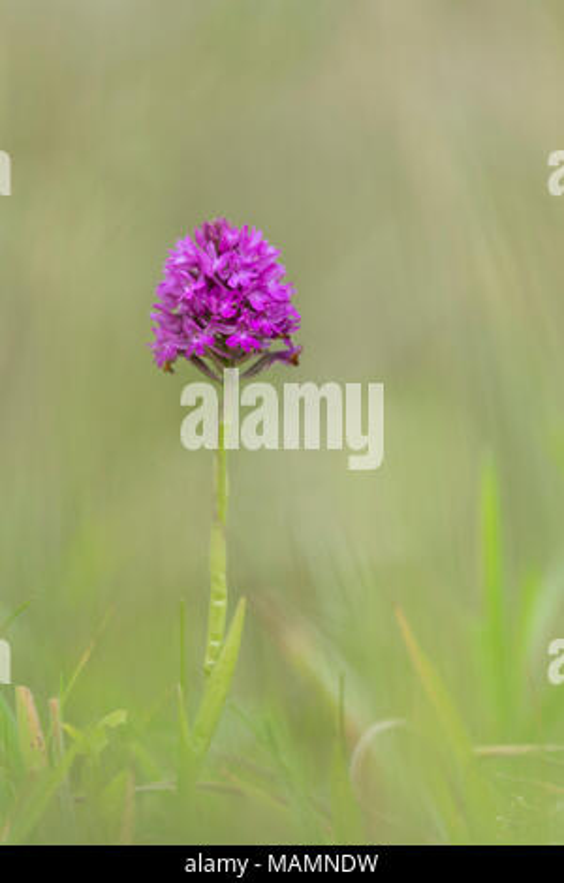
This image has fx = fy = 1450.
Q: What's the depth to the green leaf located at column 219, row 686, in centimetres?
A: 43.6 cm
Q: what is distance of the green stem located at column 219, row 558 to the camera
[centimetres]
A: 45.9 cm
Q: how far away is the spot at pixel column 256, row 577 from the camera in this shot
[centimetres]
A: 58.5 cm
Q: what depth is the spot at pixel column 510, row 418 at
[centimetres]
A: 57.7 cm
